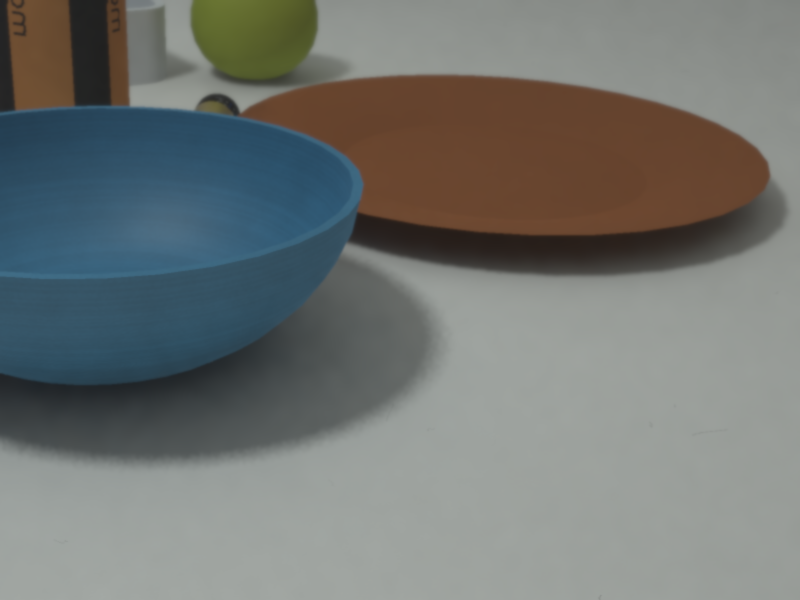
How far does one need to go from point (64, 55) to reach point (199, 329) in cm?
21.1

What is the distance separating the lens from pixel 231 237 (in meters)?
0.423

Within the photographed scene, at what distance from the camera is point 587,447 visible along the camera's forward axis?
0.337m

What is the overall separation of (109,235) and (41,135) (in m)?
0.041

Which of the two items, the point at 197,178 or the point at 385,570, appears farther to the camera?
the point at 197,178

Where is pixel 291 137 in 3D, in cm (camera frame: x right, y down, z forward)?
(-3.6, -5.4, 41.6)

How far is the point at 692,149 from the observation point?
561 mm

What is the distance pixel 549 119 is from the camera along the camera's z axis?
24.07 inches

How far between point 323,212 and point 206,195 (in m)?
0.056

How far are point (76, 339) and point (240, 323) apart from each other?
0.043m

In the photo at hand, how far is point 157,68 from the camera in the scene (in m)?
0.666

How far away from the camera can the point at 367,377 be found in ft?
1.207

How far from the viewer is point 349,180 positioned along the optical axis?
37.9 centimetres

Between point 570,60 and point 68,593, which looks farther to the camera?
point 570,60

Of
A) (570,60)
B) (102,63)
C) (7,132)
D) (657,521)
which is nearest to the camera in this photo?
(657,521)

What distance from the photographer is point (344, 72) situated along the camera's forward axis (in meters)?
0.710

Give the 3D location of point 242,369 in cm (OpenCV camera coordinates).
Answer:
(-4.7, 2.1, 36.9)
